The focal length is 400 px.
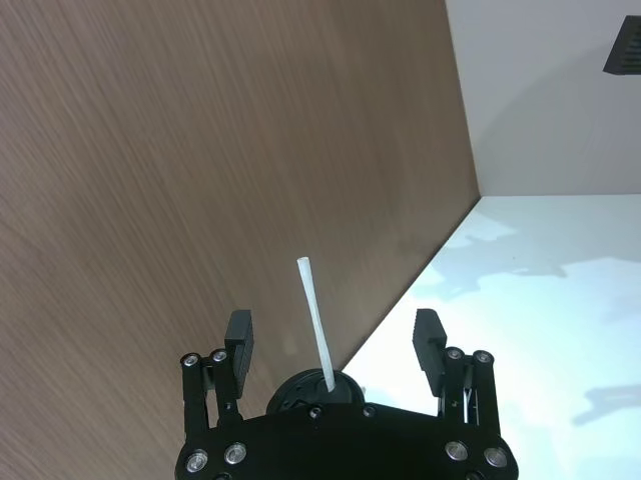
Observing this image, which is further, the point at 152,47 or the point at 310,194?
the point at 310,194

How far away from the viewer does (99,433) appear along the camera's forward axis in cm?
29.4

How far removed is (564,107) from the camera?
2.035 ft

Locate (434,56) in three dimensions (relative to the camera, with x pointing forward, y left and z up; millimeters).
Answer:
(606, -178, 288)

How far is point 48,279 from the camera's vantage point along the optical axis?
0.263m

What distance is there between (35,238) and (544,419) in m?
0.438

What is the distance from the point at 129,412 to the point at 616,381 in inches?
17.14

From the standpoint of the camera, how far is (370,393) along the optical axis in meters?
0.447

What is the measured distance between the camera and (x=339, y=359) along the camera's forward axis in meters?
0.494

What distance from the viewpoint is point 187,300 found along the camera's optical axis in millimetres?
339

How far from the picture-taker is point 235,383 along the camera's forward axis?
0.153m

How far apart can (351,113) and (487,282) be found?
30.1cm

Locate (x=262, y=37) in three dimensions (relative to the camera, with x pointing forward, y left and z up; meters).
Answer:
(0.372, 0.054, 0.195)

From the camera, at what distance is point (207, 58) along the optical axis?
1.095ft

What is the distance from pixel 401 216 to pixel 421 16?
0.295m

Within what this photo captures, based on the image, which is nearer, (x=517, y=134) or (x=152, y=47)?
(x=152, y=47)

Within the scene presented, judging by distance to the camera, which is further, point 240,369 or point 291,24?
point 291,24

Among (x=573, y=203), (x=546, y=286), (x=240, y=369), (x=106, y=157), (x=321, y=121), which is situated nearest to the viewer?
(x=240, y=369)

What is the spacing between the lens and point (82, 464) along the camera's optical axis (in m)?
0.287

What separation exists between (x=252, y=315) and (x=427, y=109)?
0.418 meters

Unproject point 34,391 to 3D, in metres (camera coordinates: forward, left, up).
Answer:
(0.262, 0.191, -0.101)

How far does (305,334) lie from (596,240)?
444 millimetres

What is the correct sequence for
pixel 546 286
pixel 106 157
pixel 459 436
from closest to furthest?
pixel 459 436
pixel 106 157
pixel 546 286
